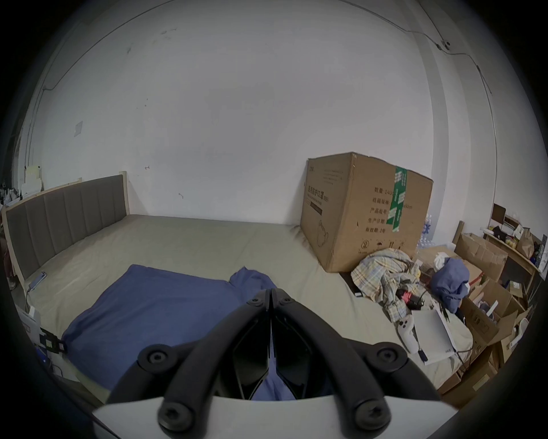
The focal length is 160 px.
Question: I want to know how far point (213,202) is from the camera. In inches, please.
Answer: Approximately 44.5 in.

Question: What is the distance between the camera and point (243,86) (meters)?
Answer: Approximately 0.877 m.

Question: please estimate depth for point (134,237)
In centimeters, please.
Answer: Approximately 70.1 cm.

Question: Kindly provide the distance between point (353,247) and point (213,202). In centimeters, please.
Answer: Approximately 96.2 cm.

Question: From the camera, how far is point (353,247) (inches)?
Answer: Approximately 24.1 in.

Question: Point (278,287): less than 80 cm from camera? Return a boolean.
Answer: True

